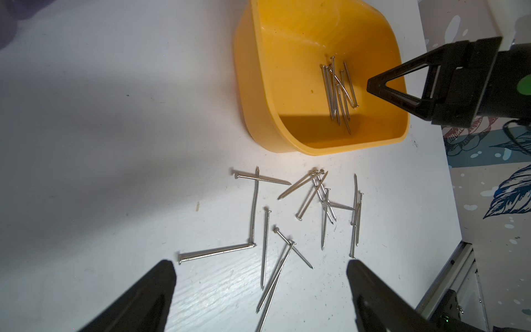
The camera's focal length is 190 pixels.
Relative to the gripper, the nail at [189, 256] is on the left.
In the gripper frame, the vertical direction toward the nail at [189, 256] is down.
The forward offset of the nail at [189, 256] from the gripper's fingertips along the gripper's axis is 4.5 cm.
